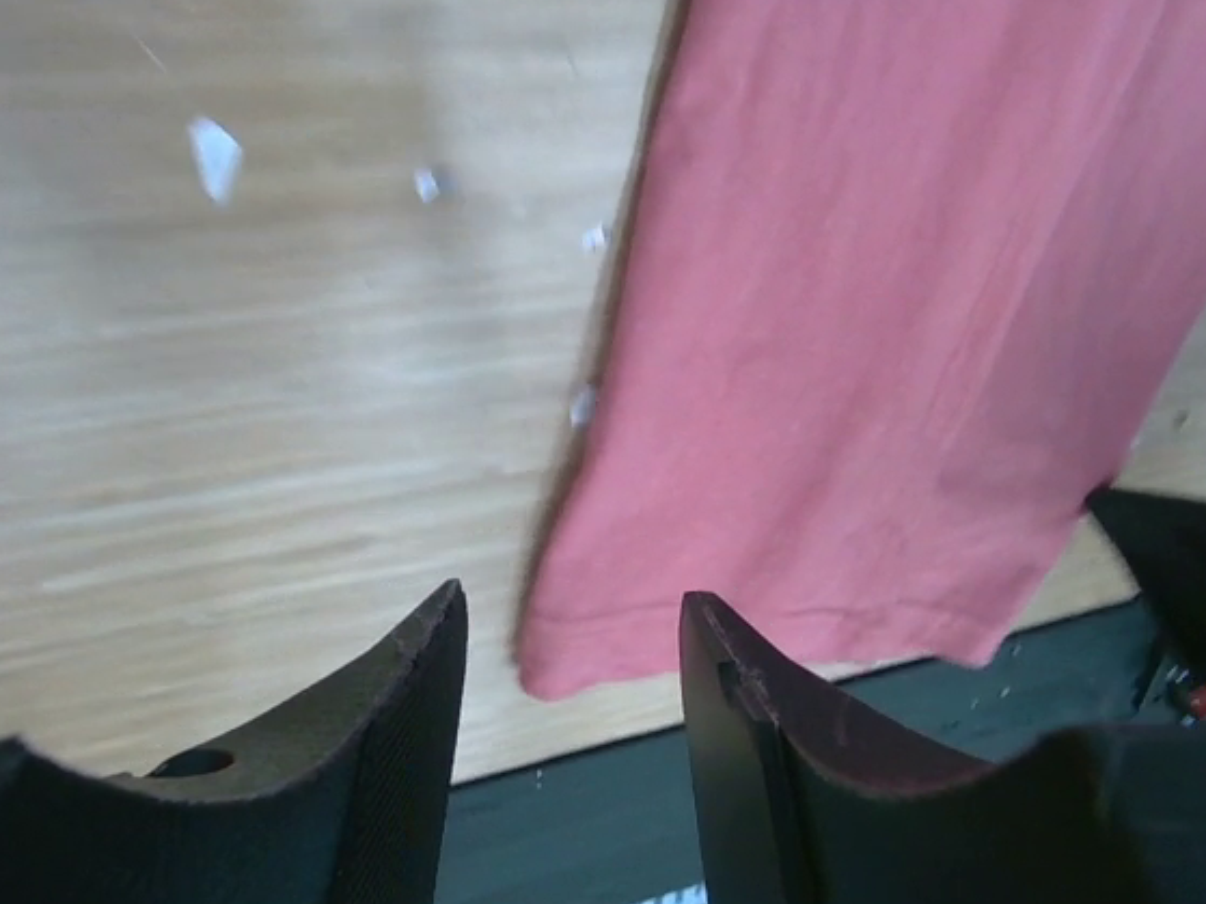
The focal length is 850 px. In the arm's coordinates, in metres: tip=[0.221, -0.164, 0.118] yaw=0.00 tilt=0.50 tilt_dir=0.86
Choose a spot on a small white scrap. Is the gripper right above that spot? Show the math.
Small white scrap: at (214, 147)
Spot straight below the gripper: (453, 381)
Gap right in the picture ≈ -0.051 m
Gap up in the picture ≈ 0.064 m
Picture right, in the arm's axes = (cos(yaw), sin(yaw)) = (cos(0.00), sin(0.00)) = (1.000, 0.000)
Picture up, in the arm's axes = (-sin(yaw), cos(yaw)) = (0.000, 1.000)
Move = gap right × picture right + gap up × picture up = -0.051 × (1.000, 0.000) + 0.064 × (0.000, 1.000) = (-0.051, 0.064) m
Goal = tip + move = (0.221, -0.164) + (-0.051, 0.064) = (0.170, -0.100) m
Length of the move = √((-0.051)² + 0.064²) = 0.082 m
Lined up (within 0.02 m)? 0.082 ≥ 0.02, so no
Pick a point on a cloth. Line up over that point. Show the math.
Cloth: at (943, 212)
Spot straight below the gripper: (453, 381)
Gap right in the picture ≈ 0.156 m
Gap up in the picture ≈ 0.038 m
Picture right, in the arm's axes = (cos(yaw), sin(yaw)) = (cos(0.00), sin(0.00)) = (1.000, 0.000)
Picture up, in the arm's axes = (-sin(yaw), cos(yaw)) = (0.000, 1.000)
Move = gap right × picture right + gap up × picture up = 0.156 × (1.000, 0.000) + 0.038 × (0.000, 1.000) = (0.156, 0.038) m
Goal = tip + move = (0.221, -0.164) + (0.156, 0.038) = (0.377, -0.126) m
Length of the move = √(0.156² + 0.038²) = 0.161 m
Lined up to begin with (within 0.02 m)? 0.161 ≥ 0.02, so no
